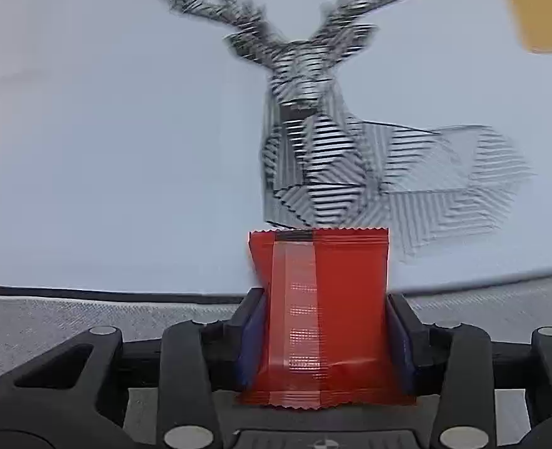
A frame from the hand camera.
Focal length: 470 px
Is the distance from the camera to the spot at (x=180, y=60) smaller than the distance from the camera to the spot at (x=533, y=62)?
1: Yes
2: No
2
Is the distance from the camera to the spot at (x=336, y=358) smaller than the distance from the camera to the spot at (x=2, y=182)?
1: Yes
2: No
1
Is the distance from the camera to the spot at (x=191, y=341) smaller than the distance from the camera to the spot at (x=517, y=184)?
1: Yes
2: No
1
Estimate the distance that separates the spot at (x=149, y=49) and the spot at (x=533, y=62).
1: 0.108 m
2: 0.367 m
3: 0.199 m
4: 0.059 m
3
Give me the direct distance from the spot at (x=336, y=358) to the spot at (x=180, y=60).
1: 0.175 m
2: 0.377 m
1
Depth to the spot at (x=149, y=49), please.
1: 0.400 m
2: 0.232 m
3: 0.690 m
2
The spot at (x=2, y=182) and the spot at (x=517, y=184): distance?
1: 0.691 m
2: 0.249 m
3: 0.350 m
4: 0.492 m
2
